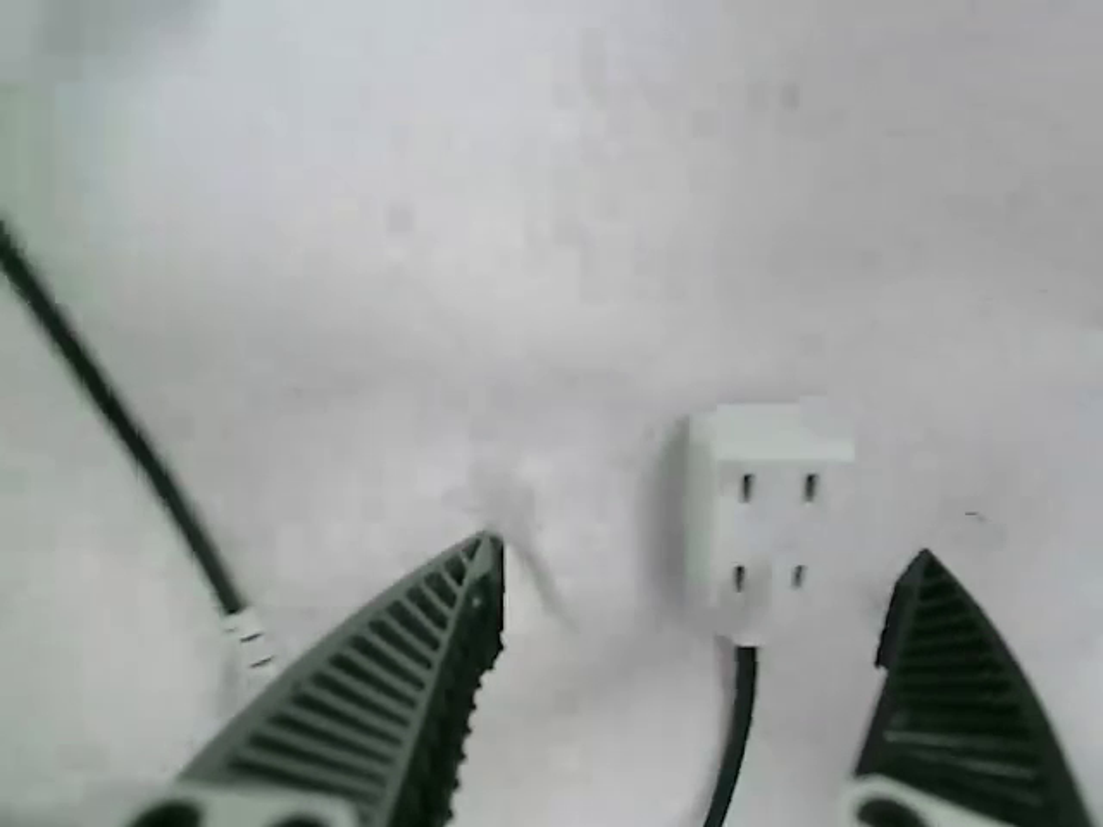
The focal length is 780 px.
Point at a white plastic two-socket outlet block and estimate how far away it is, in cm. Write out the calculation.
Pixel: (767, 472)
Opposite edges: (685, 524), (826, 524)
Size in the image = 826 − 685 = 141 px
True size ≈ 2.9 cm
Depth = focal length × true size ÷ size in the image = 780 × 2.9 ÷ 141 = 16.0 cm
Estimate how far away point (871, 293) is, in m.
0.142
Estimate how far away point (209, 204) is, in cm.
14.1
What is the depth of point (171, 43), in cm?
12.8
